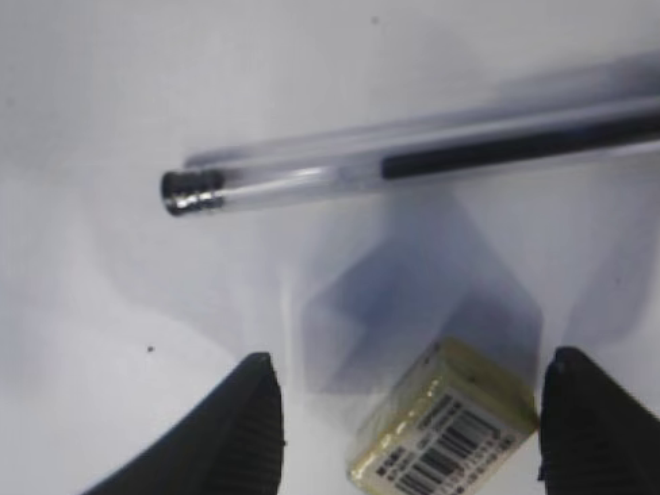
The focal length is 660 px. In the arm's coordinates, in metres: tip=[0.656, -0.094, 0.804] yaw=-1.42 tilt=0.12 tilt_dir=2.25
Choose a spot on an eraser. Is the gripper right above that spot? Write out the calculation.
Eraser: at (441, 433)
Spot straight below the gripper: (406, 367)
Error right in the image ≈ 0.007 m
Error up in the image ≈ -0.009 m
Image right, in the arm's axes = (cos(yaw), sin(yaw)) = (cos(-1.42), sin(-1.42)) = (0.150, -0.989)
Image up, in the arm's axes = (-sin(yaw), cos(yaw)) = (0.989, 0.150)
Move = error right · image right + error up · image up = 0.007 · (0.150, -0.989) + (-0.009) · (0.989, 0.150) = (-0.008, -0.008) m
Target = tip + move = (0.656, -0.094) + (-0.008, -0.008) = (0.648, -0.102) m
Distance to move = √((-0.008)² + (-0.008)²) = 0.011 m
Lined up (within 0.02 m)? 0.011 < 0.02, so yes
